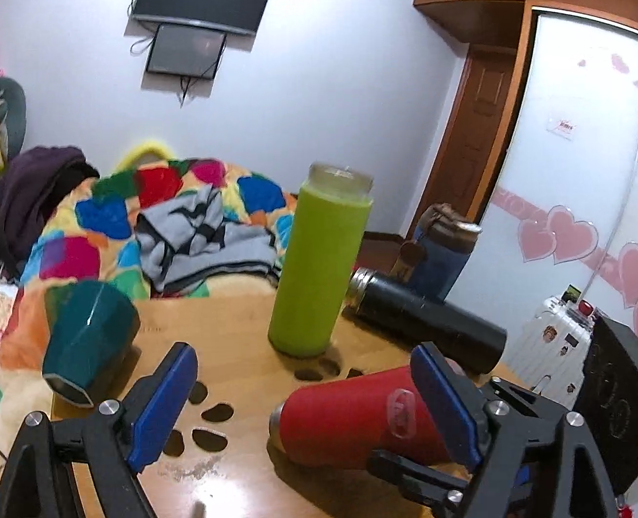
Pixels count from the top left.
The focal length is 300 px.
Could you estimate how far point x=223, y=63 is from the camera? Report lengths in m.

~1.428 m

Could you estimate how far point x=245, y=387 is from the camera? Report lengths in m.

~0.241 m

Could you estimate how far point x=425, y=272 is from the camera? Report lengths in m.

~0.372 m

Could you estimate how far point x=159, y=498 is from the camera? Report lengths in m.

~0.127 m

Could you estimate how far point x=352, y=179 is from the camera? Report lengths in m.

~0.231 m

